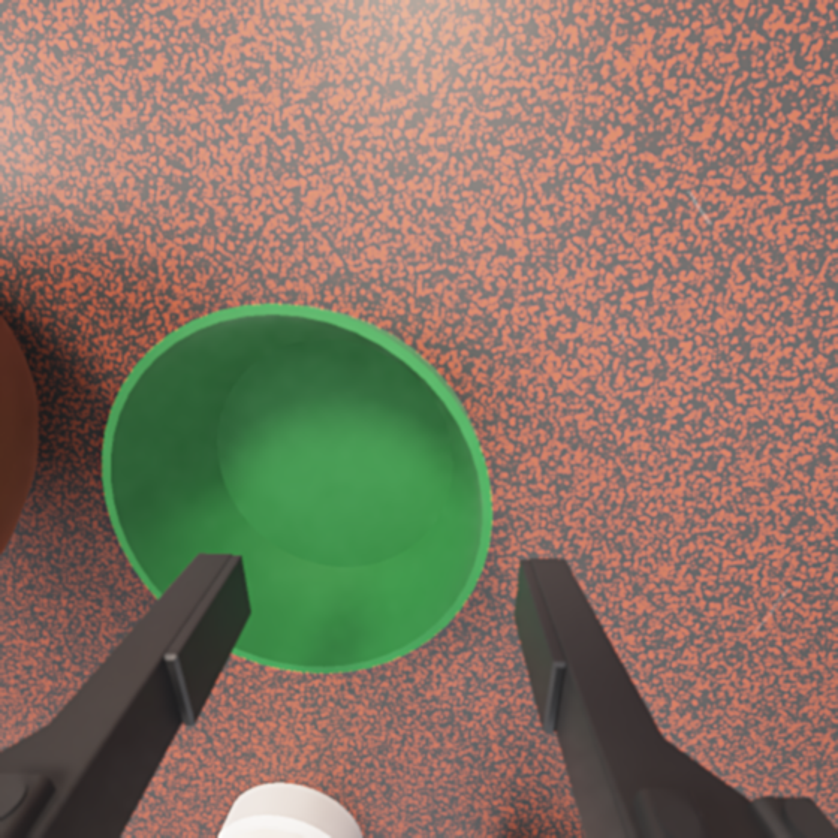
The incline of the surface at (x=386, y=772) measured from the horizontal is 0°.
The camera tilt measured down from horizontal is 74°.
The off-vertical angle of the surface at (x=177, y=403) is 13°.
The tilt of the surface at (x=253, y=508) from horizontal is 0°.
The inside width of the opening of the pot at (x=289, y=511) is 0.13 m.
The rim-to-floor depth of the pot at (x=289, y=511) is 0.05 m.
